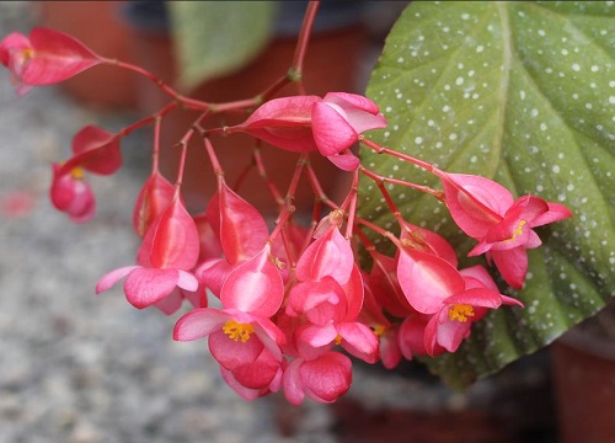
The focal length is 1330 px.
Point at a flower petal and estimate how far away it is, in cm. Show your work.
Location: (199, 324)
Edges: (174, 332), (228, 314)
Size in pixels = √((228 − 174)² + (332 − 314)²) = 57 px
Physical size ≈ 1.6 cm
Distance from the camera = focal length × physical size / size in pixels = 1330 × 1.6 / 57 = 37.3 cm
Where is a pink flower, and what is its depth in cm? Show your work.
Location: (315, 124)
Edges: (228, 128), (385, 126)
Size in pixels = √((385 − 228)² + (128 − 126)²) = 157 px
Physical size ≈ 4.6 cm
Distance from the camera = focal length × physical size / size in pixels = 1330 × 4.6 / 157 = 39.0 cm
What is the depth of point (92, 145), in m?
0.460
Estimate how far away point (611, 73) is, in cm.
43.3
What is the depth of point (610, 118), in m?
0.427
